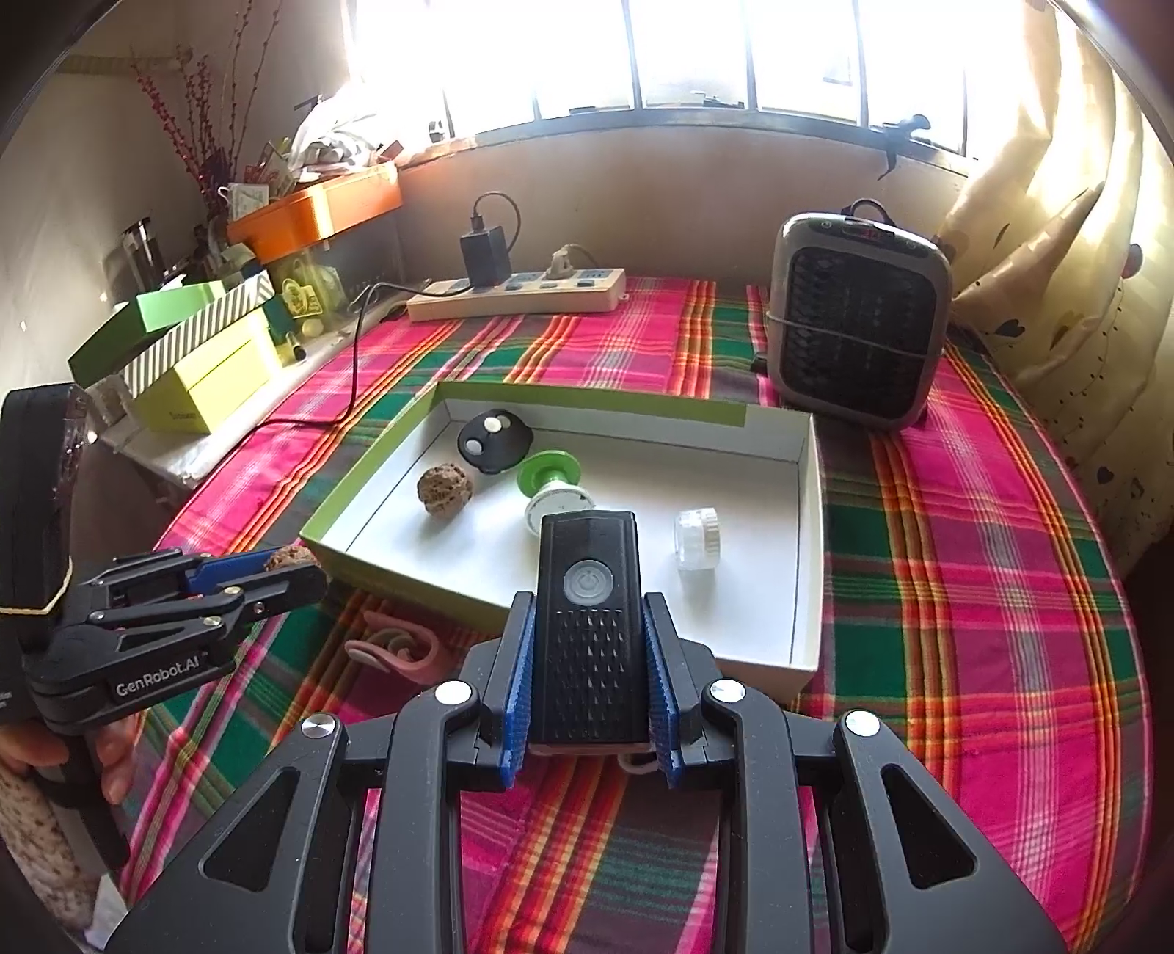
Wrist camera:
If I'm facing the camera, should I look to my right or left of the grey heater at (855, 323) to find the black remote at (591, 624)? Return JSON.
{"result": "right"}
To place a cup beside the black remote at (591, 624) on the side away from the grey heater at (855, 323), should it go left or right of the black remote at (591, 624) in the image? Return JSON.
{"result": "left"}
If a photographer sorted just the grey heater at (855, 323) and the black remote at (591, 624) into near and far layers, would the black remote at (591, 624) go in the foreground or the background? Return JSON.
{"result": "the foreground"}
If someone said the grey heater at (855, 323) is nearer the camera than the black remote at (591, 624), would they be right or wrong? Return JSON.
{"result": "wrong"}
